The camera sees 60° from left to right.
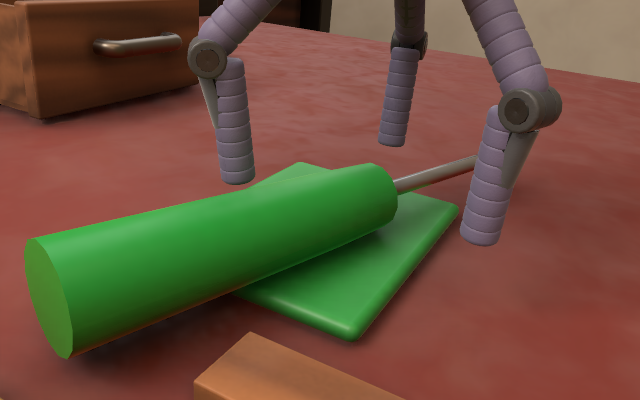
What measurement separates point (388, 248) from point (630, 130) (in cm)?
36.9

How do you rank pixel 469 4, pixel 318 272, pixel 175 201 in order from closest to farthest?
1. pixel 469 4
2. pixel 318 272
3. pixel 175 201

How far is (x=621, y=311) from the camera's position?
0.222m

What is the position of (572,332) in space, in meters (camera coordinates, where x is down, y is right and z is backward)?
(0.050, 0.094, -0.206)

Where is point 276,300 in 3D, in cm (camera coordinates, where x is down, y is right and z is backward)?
(3.6, -1.6, -19.8)

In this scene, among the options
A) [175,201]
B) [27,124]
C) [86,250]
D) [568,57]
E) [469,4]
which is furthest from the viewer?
[568,57]

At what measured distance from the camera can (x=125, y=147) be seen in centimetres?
34.5

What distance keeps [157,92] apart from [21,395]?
1.097 ft

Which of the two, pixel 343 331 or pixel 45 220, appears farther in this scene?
pixel 45 220

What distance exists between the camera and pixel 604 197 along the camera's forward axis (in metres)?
0.338

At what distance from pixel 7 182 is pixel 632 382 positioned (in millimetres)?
291

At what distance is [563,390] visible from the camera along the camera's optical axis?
177mm

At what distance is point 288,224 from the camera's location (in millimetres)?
195

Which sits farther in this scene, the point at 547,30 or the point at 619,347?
the point at 547,30

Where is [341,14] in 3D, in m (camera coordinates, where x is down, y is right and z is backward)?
(-0.786, 0.091, -2.338)

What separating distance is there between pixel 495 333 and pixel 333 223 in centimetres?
7.2

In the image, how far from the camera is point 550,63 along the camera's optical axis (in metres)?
2.013

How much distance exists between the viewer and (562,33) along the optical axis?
6.442 feet

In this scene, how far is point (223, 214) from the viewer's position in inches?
7.18

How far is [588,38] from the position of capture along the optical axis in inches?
75.98

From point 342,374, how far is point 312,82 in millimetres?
436

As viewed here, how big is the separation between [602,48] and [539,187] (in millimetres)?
1862

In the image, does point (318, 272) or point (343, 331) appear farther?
point (318, 272)
